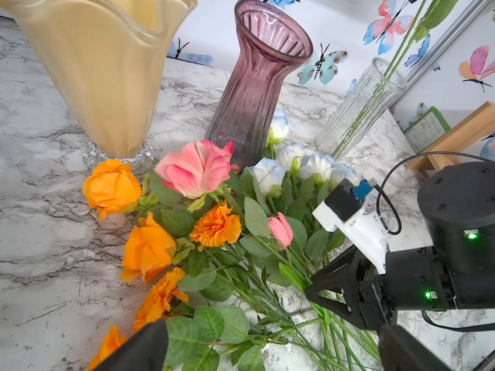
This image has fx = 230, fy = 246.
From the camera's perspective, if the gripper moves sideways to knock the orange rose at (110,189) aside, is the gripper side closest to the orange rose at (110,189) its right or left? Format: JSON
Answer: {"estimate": "left"}
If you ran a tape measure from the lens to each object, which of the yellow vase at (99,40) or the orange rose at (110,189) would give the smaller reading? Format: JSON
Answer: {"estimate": "the yellow vase"}
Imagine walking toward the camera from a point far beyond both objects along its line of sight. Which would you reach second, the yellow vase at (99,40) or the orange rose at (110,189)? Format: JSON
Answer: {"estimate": "the yellow vase"}
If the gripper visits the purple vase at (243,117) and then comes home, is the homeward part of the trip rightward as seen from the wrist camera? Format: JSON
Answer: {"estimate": "yes"}
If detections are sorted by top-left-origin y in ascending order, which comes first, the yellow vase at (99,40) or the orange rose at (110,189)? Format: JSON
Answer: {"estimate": "the yellow vase"}
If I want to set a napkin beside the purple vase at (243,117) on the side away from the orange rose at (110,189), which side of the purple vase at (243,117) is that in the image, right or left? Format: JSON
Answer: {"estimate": "right"}
